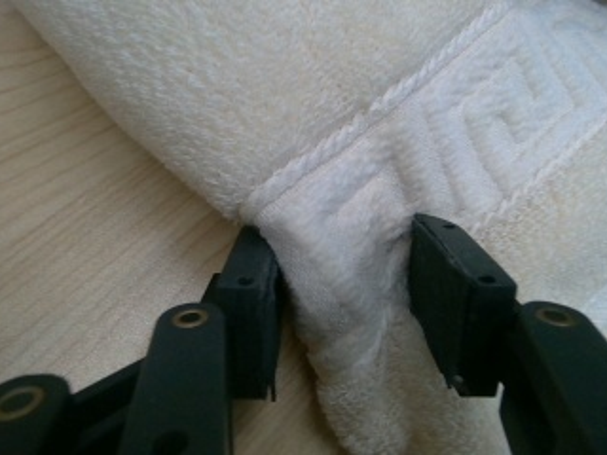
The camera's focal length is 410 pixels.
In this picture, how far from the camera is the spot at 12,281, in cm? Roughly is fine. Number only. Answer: 10
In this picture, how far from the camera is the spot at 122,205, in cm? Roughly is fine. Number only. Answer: 11
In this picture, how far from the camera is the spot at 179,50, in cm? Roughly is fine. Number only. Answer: 9
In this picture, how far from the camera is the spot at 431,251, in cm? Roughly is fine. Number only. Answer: 8
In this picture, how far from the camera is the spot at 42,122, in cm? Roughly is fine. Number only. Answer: 11
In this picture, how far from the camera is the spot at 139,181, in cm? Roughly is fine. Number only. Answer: 11
